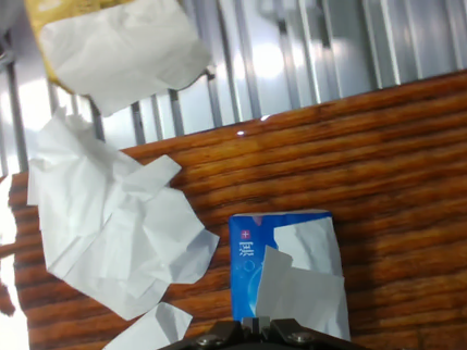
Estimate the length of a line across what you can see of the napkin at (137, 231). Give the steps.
Physical size ≈ 20.0 cm
Opposite edges: (29, 166), (204, 272)
Size in the image = √((204 - 29)² + (272 - 166)²) = 205 px
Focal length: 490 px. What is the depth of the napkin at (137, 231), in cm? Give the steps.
Distance = focal length × physical size / size in the image = 490 × 20.0 / 205 = 47.8 cm
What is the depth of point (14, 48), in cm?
49.8
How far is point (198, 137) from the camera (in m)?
0.487
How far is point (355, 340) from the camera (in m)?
0.474
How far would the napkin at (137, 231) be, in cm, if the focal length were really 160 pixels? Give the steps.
Distance = focal length × physical size / size in the image = 160 × 20.0 / 205 = 15.6 cm
